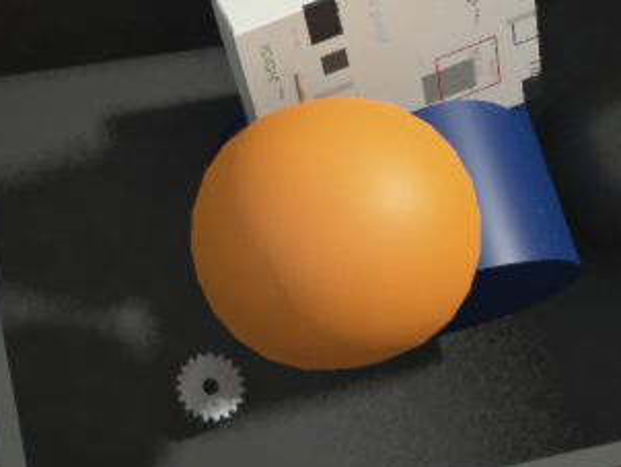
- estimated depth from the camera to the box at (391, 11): 37.1 centimeters
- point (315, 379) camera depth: 46.8 centimeters
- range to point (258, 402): 46.0 centimeters
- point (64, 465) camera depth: 43.8 centimeters
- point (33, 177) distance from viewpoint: 47.0 centimeters
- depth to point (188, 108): 49.3 centimeters
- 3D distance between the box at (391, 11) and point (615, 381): 18.9 centimeters
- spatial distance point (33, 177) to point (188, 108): 6.4 centimeters
